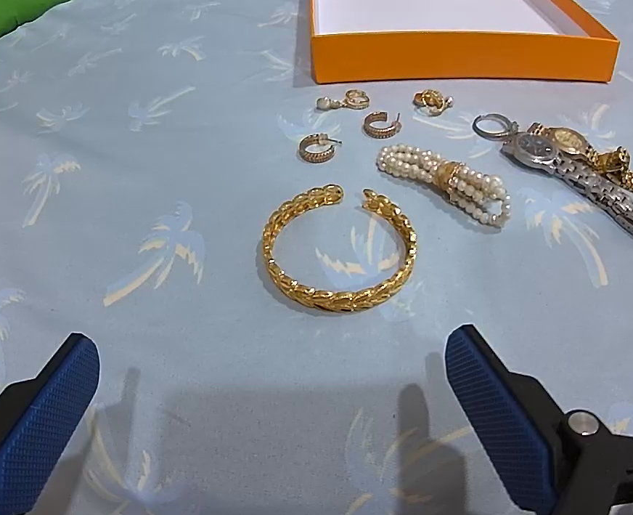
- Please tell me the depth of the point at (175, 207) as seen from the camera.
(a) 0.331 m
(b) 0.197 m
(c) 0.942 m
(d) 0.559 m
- (b)
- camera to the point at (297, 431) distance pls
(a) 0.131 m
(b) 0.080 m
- (a)
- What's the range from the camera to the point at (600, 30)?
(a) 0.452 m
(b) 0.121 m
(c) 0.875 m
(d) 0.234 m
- (d)
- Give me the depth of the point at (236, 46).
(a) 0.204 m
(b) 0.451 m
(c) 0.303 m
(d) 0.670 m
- (c)
